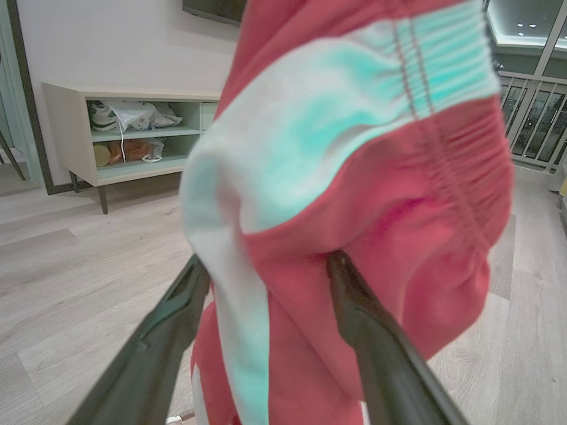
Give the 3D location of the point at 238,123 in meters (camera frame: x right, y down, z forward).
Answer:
(-0.015, -0.030, 0.098)

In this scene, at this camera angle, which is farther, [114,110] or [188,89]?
[188,89]

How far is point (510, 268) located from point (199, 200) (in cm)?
165.4

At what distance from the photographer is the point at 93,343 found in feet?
2.325

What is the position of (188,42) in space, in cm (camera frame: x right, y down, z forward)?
(-57.3, -102.7, 173.5)

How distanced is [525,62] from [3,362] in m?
4.389

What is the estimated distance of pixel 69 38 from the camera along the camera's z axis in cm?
128.5

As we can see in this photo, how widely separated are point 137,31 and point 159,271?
51.73 inches

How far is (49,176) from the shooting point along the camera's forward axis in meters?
1.401

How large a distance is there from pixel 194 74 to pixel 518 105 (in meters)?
3.294

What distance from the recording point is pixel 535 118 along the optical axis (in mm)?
3084

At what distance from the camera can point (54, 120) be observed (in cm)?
129.5

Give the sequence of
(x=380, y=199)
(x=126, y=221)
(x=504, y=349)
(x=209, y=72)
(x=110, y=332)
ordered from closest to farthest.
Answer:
(x=380, y=199)
(x=110, y=332)
(x=504, y=349)
(x=126, y=221)
(x=209, y=72)

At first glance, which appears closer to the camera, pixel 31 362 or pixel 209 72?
pixel 31 362

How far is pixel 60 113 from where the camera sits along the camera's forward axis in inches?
48.94

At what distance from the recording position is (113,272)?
0.958m

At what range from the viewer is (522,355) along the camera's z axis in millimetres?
888

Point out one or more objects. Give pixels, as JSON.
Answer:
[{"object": "fabric", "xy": [361, 147]}]
